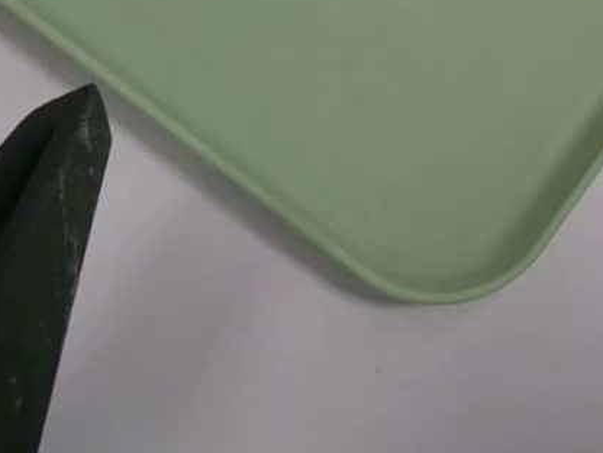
What distance separates the surface at (x=179, y=161) from the camera? Measure in inches. Answer: ~9.7 inches
What depth does the camera see the surface at (x=496, y=391) at? Measure in inches. Answer: ~10.1 inches
what is distance of the surface at (x=344, y=404) to the camera
Measure in inches. Answer: ~10.0 inches
How far from the camera would you say the surface at (x=576, y=373) is? Measure in inches. Answer: ~10.2 inches
Let me check the distance from the surface at (x=39, y=98) to the surface at (x=136, y=92). Measure in inches. Answer: ~1.0 inches
